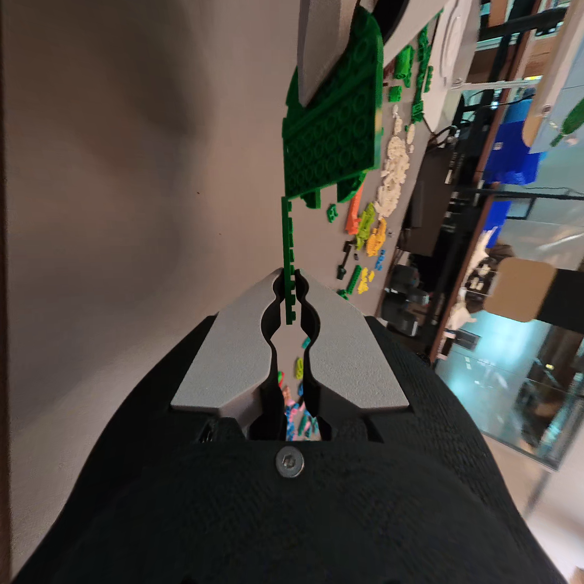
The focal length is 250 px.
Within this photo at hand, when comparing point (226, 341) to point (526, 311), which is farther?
point (526, 311)

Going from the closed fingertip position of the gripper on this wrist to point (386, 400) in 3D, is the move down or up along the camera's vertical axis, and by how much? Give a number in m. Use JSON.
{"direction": "down", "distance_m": 0.043}

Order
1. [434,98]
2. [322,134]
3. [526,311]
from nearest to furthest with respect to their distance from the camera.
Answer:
[322,134]
[434,98]
[526,311]

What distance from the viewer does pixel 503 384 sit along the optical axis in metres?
3.23

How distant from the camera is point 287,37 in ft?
0.54

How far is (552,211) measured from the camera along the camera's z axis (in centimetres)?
286.0

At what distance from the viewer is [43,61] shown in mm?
87

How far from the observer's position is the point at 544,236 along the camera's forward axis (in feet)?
9.55

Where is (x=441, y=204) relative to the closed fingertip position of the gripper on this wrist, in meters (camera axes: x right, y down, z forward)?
(0.372, -0.203, 0.457)

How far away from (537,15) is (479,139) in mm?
1159

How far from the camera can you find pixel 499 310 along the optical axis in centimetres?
143.7

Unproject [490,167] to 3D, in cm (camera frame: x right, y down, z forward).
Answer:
(123.0, -77.1, 151.6)

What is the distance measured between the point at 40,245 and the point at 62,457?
112 millimetres

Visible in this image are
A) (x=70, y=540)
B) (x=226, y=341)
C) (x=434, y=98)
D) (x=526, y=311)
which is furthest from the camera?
(x=526, y=311)

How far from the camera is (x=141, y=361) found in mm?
150

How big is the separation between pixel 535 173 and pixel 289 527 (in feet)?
7.30

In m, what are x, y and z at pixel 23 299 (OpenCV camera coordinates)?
(-0.111, 0.003, 0.101)

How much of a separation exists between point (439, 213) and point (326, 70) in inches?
25.14

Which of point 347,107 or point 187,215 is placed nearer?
point 347,107

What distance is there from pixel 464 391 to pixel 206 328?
4.42 metres

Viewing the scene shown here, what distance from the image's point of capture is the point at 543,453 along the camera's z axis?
3.03 m

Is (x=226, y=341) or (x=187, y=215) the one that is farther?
(x=187, y=215)

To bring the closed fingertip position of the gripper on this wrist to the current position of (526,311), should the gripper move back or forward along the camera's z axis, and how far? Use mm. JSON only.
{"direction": "forward", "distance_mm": 1198}

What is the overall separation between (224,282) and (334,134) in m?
0.12

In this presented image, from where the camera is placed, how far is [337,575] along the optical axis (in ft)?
0.12

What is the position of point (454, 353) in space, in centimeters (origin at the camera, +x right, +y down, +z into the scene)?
(231.6, 88.2, 349.1)

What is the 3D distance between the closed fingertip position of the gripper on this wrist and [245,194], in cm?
7.0
